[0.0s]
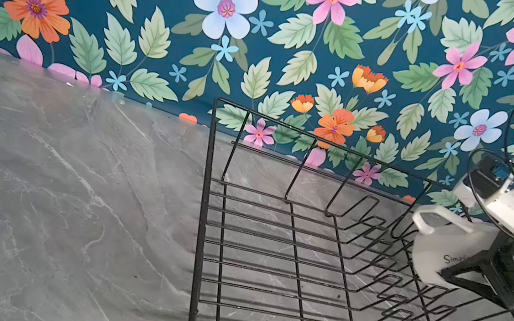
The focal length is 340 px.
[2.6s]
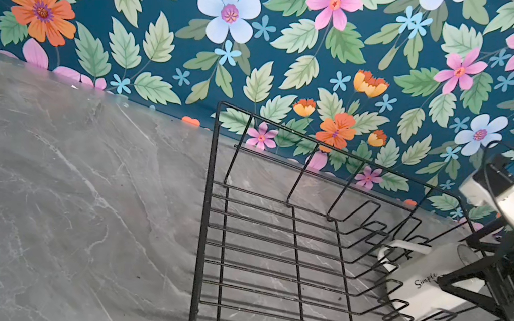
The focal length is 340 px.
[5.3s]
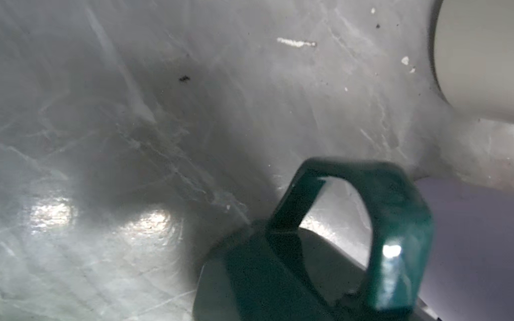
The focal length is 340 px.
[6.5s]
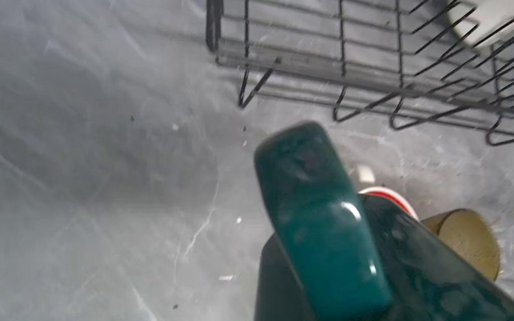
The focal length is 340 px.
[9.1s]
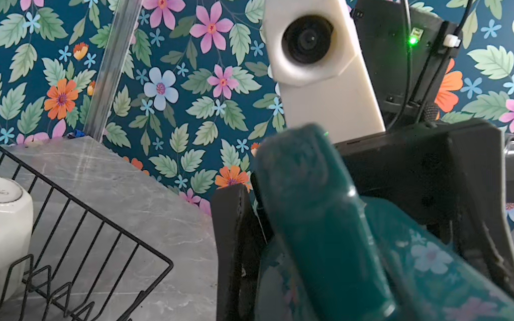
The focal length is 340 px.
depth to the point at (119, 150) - 872 millimetres
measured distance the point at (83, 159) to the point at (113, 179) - 79 millimetres
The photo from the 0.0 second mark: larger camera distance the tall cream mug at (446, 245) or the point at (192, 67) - the point at (192, 67)
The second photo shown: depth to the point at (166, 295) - 380 millimetres
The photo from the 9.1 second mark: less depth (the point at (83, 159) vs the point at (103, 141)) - the point at (83, 159)
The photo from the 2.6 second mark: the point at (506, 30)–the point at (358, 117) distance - 237 millimetres
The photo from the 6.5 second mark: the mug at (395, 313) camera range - 64 millimetres
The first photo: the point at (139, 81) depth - 570 millimetres
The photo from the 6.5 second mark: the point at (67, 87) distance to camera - 312 millimetres
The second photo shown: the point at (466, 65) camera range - 557 millimetres
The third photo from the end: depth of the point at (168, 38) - 141 millimetres
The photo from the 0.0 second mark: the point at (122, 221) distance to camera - 417 millimetres
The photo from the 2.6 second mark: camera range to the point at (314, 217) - 570 millimetres
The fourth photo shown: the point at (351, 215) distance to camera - 62 millimetres
